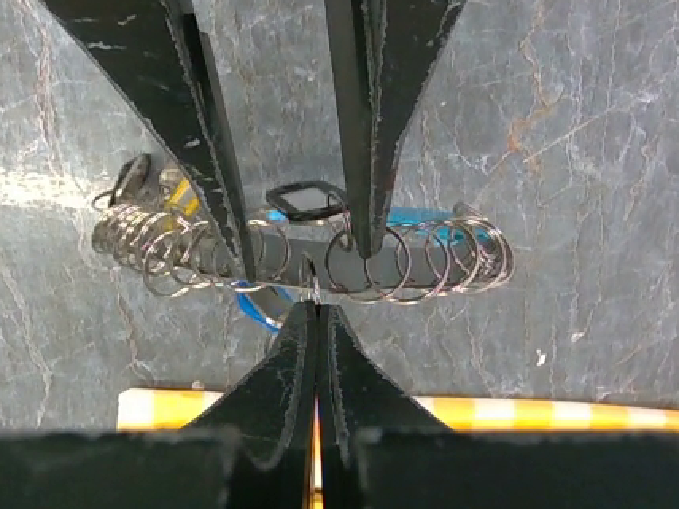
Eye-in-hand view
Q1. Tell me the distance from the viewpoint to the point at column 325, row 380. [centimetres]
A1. 10.0 centimetres

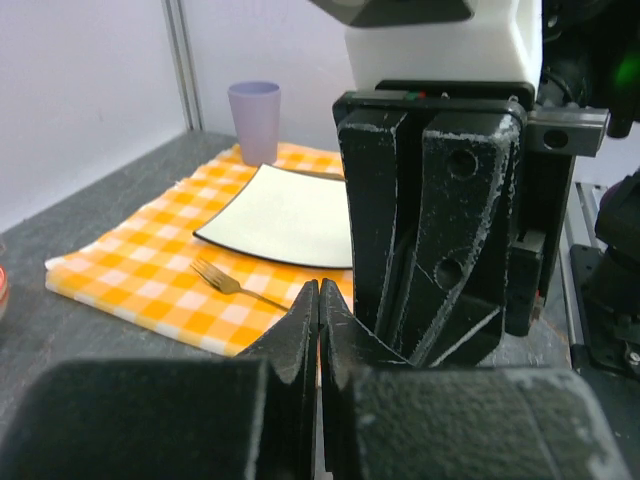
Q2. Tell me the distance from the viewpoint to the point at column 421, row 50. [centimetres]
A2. 11.2 centimetres

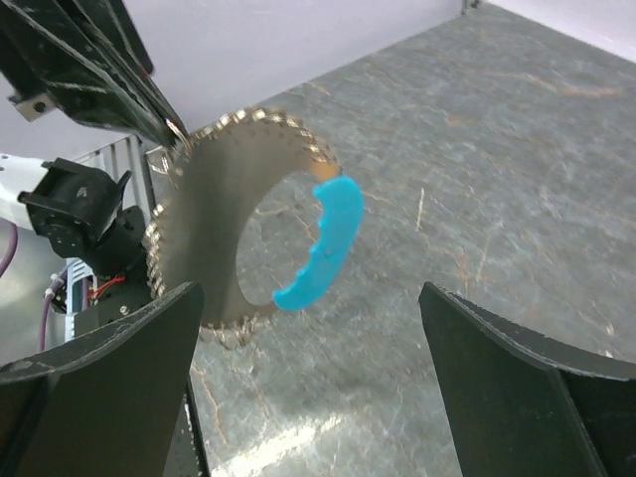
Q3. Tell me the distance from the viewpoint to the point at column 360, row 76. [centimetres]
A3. 67.0 centimetres

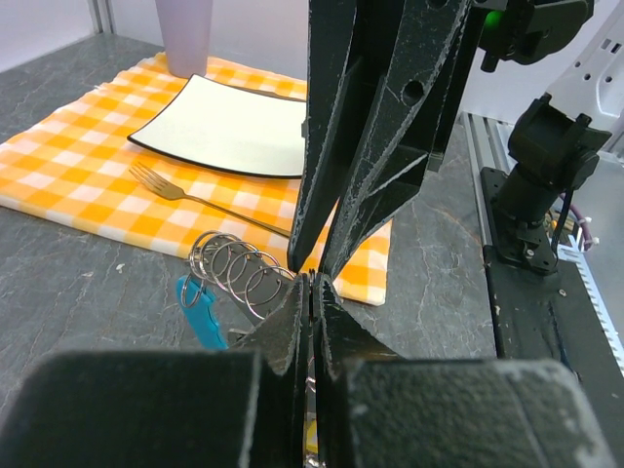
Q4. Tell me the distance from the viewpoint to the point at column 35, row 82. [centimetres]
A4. 54.2 centimetres

